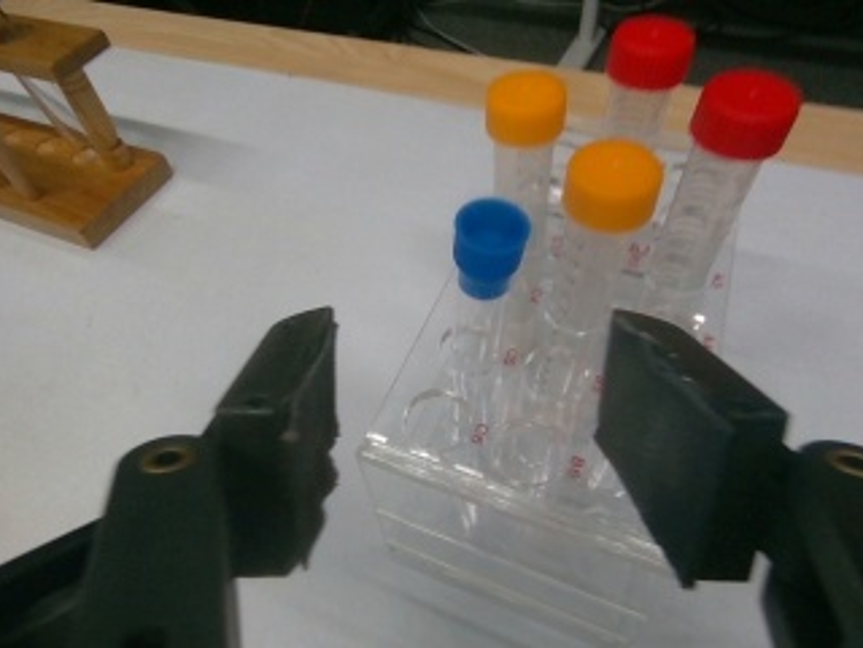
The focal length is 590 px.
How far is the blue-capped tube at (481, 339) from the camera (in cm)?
14.2
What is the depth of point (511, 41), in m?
1.646
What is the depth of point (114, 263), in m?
0.301
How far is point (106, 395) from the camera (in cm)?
25.0
